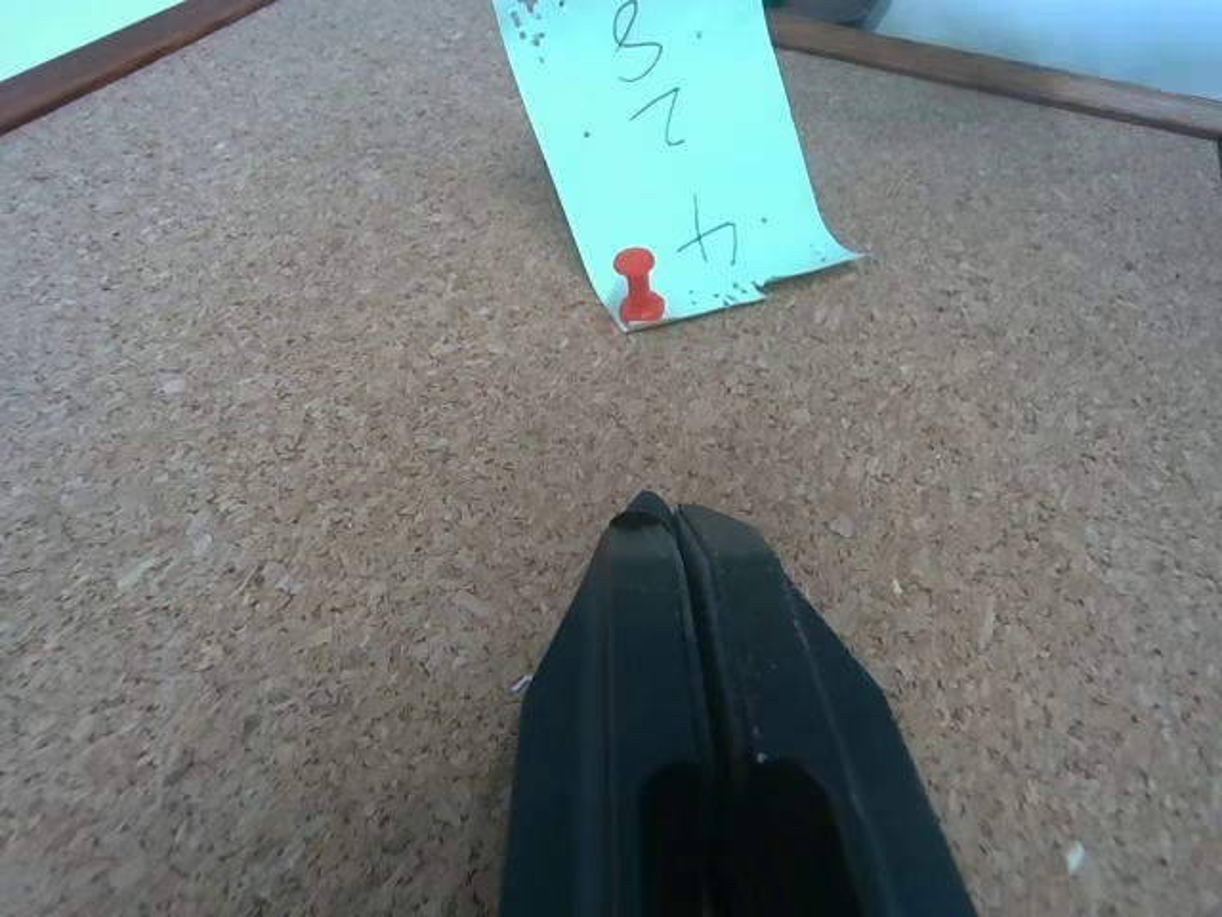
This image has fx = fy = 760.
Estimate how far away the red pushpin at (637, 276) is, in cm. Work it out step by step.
True size ≈ 1.3 cm
Edge pixels: (634, 247), (643, 321)
Size in pixels = √((643 - 634)² + (321 - 247)²) = 75 px
Distance = focal length · true size / size in pixels = 760 · 1.3 / 75 = 13.2 cm
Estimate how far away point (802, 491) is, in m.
0.11
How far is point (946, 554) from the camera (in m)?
0.11
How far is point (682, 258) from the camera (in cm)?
14.6
